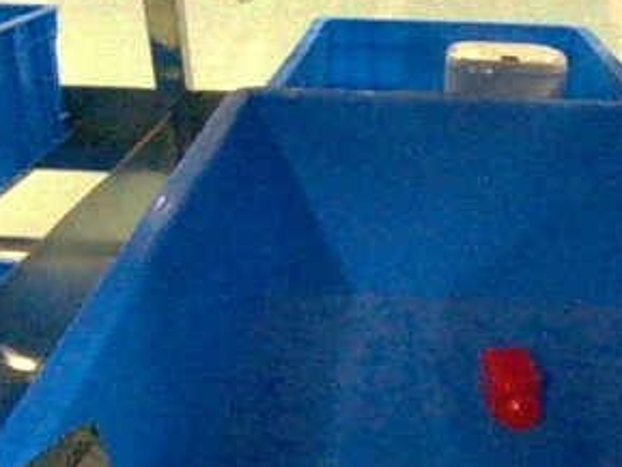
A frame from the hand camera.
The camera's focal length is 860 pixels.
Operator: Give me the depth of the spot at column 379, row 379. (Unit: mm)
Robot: ~607 millimetres
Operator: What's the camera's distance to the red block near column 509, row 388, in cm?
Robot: ~54.5 centimetres
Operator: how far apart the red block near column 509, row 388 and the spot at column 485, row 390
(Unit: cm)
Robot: ~3.3 centimetres
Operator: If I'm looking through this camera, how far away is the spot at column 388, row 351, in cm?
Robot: ~63.6 centimetres
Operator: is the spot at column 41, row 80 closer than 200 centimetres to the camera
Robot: yep
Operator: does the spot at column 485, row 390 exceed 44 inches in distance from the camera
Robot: nope
